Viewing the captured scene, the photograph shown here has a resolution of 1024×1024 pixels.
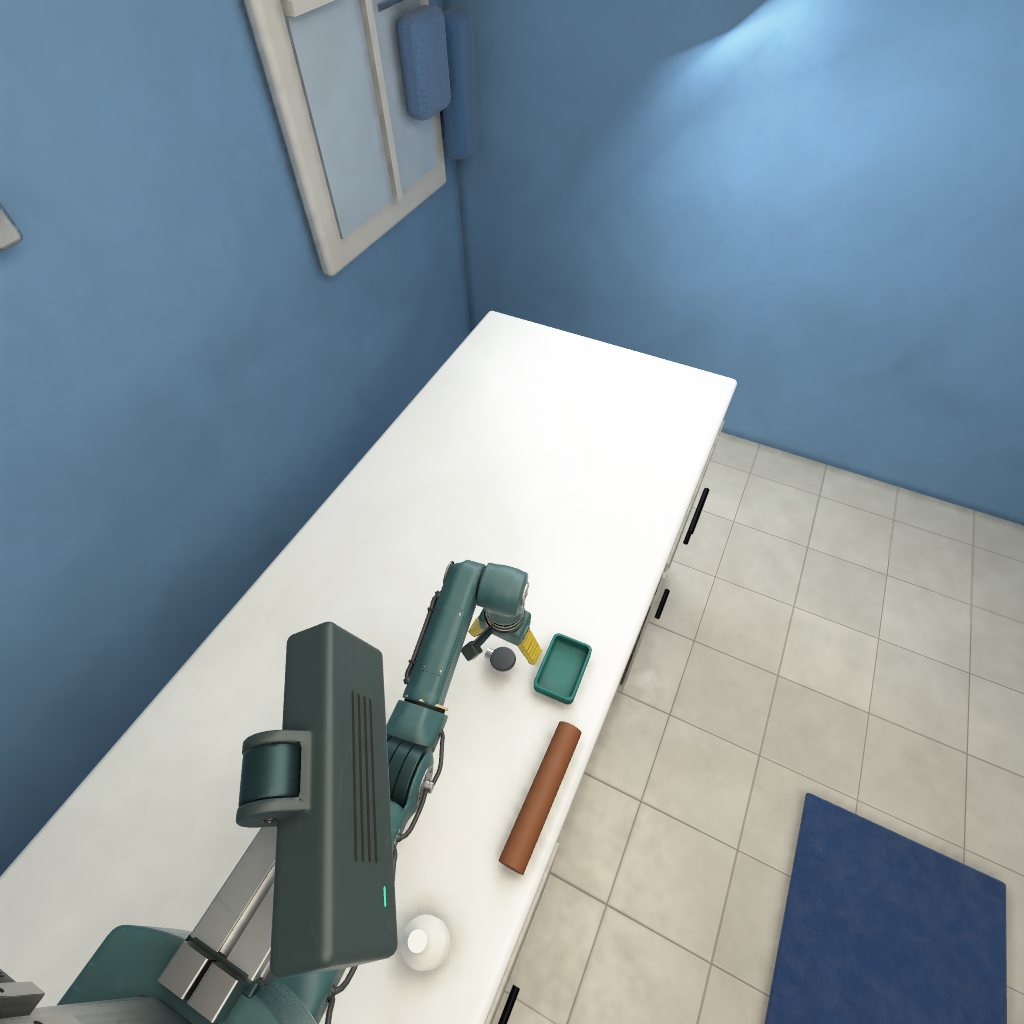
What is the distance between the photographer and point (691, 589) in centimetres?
228.6

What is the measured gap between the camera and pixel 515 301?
2.780 metres

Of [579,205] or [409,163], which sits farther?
[579,205]

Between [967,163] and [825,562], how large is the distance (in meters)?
1.375

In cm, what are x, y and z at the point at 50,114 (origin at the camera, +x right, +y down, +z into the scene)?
(-88.2, -76.0, 112.3)

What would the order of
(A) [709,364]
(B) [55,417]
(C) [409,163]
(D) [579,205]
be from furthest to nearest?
(A) [709,364], (D) [579,205], (C) [409,163], (B) [55,417]

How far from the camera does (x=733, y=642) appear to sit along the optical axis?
2.151 meters

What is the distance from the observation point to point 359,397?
7.756 feet

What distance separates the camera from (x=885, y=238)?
6.302 ft

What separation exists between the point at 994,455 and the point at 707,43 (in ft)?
5.994

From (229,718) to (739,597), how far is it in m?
1.825

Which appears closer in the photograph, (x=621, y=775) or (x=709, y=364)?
(x=621, y=775)

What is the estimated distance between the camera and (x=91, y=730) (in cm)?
172.8

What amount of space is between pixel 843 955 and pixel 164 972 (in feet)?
6.069

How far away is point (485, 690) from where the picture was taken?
111.8 cm

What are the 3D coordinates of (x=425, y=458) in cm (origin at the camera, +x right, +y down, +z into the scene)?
(-21.8, -13.5, 147.9)

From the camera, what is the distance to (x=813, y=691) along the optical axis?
2038 mm

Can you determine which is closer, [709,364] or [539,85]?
[539,85]

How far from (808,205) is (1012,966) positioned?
7.537ft

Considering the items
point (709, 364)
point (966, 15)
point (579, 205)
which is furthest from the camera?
point (709, 364)

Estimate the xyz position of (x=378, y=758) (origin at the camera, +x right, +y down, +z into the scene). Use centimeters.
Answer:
(-10.2, 18.8, 44.9)

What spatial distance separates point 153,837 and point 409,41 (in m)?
2.113

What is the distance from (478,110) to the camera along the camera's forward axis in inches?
86.97
